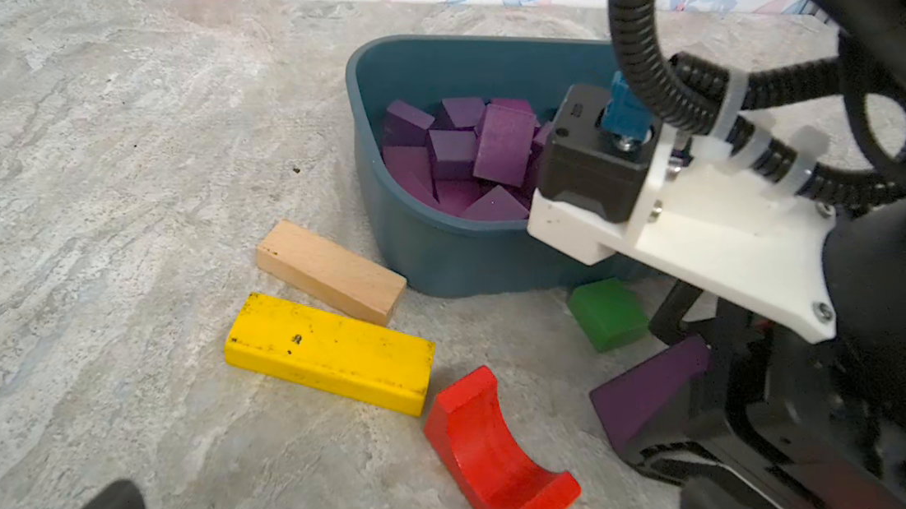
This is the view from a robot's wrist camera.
The storage bin near 406,232, left or right of the fingertips, and how much (mm)? Answer: 4 mm left
Tell me the along-axis distance from the gripper's tips to the storage bin near 406,232. I need it in mm. Answer: 160 mm
